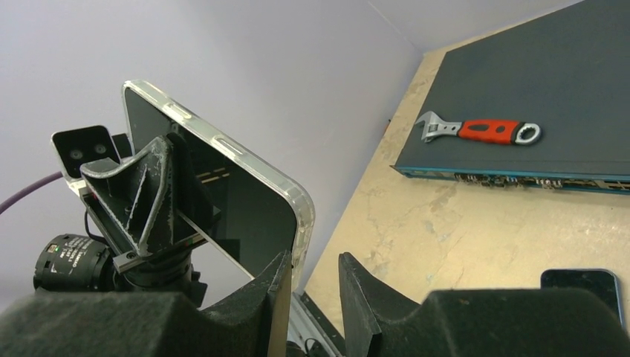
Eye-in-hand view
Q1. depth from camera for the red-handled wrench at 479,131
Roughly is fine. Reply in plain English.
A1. The depth is 20 in.

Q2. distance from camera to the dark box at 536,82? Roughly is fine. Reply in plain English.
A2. Depth: 19 in.

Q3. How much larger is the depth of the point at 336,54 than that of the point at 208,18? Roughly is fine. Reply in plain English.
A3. It's 5 in farther away.

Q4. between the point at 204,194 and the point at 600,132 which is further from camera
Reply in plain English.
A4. My answer is the point at 600,132.

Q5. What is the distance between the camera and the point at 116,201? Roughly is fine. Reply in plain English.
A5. Approximately 9 in.

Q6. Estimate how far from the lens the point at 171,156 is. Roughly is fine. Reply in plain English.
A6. Roughly 7 in.

